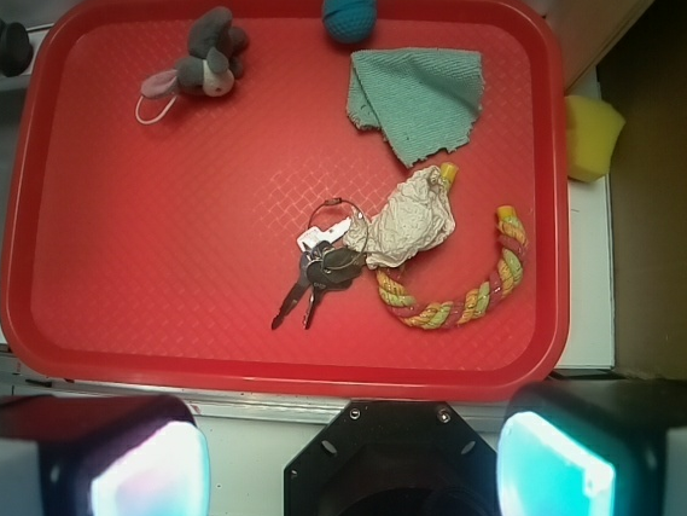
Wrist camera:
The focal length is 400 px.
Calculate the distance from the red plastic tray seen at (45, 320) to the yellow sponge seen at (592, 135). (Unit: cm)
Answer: 40.2 cm
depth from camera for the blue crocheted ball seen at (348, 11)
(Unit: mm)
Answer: 272 mm
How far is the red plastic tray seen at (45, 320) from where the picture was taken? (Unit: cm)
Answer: 27.0 cm
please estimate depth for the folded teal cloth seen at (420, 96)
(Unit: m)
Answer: 0.272 m
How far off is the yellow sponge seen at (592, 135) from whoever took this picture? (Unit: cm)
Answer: 26.3 cm
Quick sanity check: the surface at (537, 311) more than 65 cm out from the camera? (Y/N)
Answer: N
